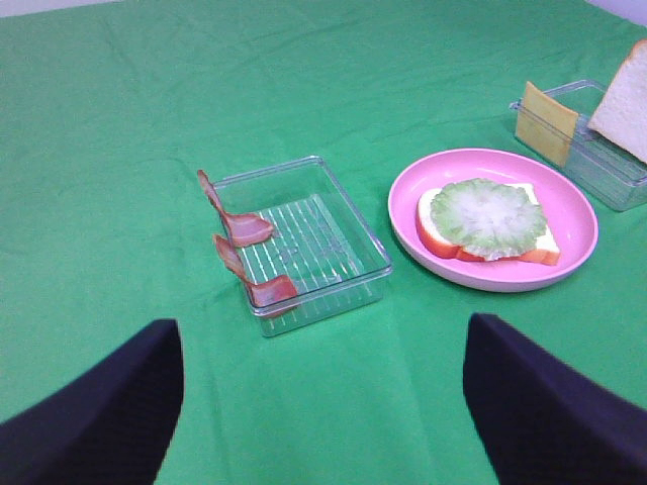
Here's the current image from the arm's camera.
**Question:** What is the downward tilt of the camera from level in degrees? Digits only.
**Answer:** 45

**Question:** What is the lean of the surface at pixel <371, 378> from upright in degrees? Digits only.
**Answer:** 90

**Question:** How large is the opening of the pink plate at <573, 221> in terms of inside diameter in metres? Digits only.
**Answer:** 0.199

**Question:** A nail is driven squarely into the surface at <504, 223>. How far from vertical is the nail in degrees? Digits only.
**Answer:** 3

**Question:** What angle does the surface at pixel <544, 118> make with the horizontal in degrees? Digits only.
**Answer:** 88

